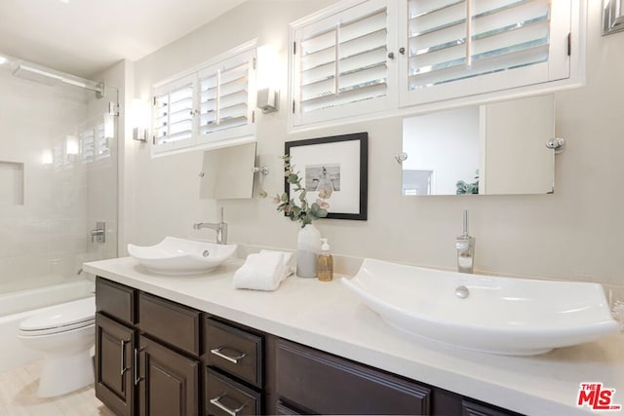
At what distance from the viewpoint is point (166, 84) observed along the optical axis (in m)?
2.35

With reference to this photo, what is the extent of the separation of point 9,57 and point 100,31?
864 millimetres

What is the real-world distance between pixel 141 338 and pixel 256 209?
33.0 inches

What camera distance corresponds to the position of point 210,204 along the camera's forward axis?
2025mm

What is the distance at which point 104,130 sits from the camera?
2.76m

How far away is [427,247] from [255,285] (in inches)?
27.7

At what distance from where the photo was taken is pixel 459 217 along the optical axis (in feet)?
3.85

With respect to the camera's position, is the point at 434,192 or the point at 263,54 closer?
the point at 434,192

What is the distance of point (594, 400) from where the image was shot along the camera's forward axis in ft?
1.73

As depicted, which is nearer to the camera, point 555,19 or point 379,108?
point 555,19

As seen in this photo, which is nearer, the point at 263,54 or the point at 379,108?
the point at 379,108

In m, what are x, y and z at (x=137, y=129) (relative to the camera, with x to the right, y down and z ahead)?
(-1.42, -0.64, 2.48)

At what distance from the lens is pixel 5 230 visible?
8.20ft

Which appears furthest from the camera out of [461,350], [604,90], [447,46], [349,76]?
[349,76]

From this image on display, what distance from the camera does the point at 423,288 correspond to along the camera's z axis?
1.03 metres

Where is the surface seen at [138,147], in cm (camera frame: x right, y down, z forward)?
(-147, -51, 259)

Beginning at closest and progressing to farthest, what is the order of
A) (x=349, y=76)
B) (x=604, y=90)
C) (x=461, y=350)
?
(x=461, y=350), (x=604, y=90), (x=349, y=76)

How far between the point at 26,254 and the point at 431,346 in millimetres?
3309

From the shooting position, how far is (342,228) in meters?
1.48

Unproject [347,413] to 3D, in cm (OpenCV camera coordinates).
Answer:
(9, 50, 73)

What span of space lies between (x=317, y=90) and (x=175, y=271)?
114cm

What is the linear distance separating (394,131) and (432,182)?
0.29 metres

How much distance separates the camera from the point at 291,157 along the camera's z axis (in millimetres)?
1631
